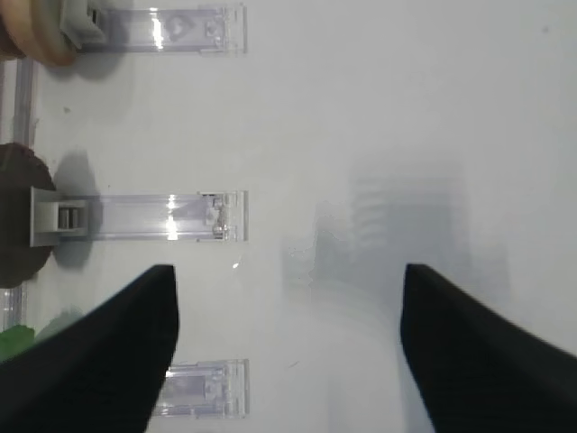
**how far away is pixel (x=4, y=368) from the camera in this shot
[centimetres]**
7.0 cm

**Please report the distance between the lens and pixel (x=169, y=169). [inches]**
13.4 in

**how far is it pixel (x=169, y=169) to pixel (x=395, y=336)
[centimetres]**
21.3 cm

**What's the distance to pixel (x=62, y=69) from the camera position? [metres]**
0.346 m

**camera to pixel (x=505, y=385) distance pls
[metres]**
0.070 m

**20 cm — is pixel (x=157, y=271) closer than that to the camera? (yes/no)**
yes

